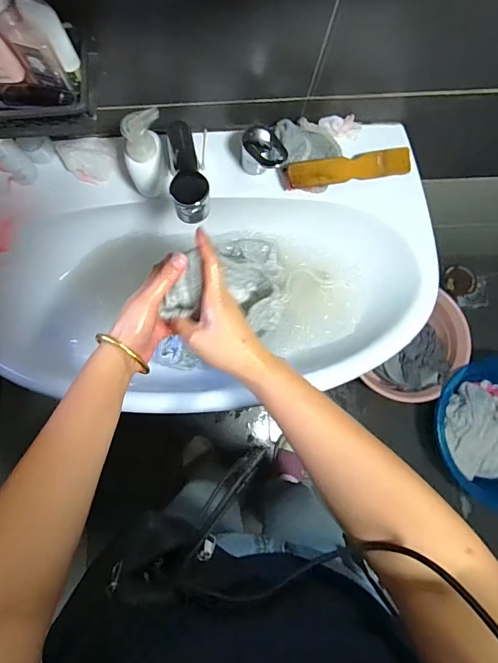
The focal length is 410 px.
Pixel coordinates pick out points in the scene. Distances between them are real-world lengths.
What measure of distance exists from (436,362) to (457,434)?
0.220m

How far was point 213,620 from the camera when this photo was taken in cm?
36.4

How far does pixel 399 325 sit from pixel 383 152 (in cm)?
28.5

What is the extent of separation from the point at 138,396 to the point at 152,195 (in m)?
0.316

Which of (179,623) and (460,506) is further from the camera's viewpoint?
(460,506)

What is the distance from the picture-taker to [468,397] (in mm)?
1382

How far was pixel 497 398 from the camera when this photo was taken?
1428 millimetres

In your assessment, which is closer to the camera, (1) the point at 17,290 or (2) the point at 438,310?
(1) the point at 17,290

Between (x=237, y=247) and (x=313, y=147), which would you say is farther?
(x=237, y=247)

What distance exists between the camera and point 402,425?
4.517ft

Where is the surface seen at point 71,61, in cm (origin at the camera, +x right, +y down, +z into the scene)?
(-20.8, -31.7, 42.9)

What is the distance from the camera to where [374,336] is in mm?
676

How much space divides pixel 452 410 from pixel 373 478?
45.11 inches

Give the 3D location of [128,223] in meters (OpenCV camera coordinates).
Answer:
(-0.218, -0.197, 0.702)

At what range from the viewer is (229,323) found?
422mm

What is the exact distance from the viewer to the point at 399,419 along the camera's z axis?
1.379 metres

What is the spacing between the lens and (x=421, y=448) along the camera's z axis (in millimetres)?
1375

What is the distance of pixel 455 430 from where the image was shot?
1.350m

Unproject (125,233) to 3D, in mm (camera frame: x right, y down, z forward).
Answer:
(-225, -181, 707)

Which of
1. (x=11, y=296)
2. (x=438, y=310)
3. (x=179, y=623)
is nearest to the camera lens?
(x=179, y=623)

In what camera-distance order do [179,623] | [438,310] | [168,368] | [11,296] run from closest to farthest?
[179,623], [11,296], [168,368], [438,310]

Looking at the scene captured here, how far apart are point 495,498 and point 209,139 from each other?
55.10 inches

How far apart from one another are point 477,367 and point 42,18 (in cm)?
150.6
